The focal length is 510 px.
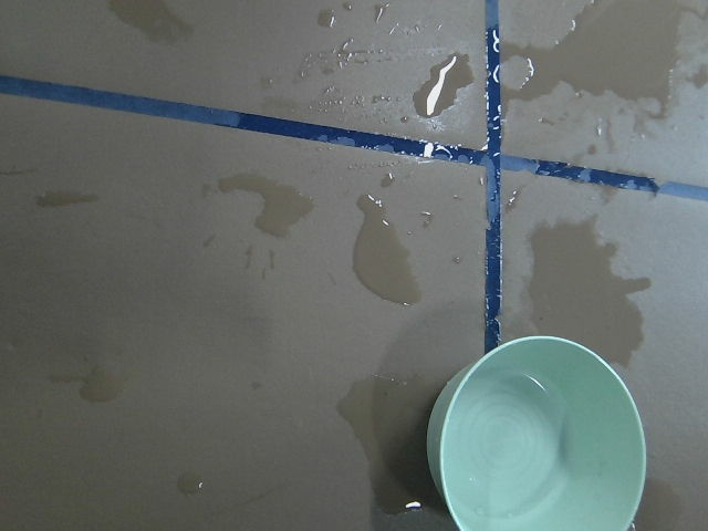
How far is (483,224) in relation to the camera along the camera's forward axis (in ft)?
1.059

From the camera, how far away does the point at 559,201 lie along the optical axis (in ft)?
1.113

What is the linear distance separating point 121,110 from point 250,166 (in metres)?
0.074

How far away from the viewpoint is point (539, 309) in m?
0.323

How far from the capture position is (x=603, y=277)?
33.9cm

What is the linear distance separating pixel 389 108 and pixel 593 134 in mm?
148

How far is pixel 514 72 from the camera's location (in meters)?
0.347

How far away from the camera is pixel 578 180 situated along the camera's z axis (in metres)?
0.346

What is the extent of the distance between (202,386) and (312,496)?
82 millimetres

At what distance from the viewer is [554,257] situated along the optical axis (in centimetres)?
33.2

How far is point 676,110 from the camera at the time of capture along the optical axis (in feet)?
1.238

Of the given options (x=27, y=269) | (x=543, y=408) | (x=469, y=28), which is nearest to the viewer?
(x=27, y=269)

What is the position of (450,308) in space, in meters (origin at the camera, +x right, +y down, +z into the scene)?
(0.058, 0.024, 0.308)

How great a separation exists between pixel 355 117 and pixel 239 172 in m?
0.078

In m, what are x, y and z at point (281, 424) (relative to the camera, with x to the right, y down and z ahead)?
(-0.039, 0.083, 0.274)

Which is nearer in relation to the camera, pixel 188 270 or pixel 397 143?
pixel 188 270

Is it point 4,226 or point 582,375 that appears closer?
point 4,226

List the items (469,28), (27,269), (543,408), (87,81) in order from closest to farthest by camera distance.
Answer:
(27,269), (87,81), (543,408), (469,28)

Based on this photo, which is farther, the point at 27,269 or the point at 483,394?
the point at 483,394

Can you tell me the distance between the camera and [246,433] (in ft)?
0.881

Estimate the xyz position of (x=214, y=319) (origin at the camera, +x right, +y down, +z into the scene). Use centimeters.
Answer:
(-7.5, 2.7, 27.4)

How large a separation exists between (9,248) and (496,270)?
0.267 m

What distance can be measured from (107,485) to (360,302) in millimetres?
157
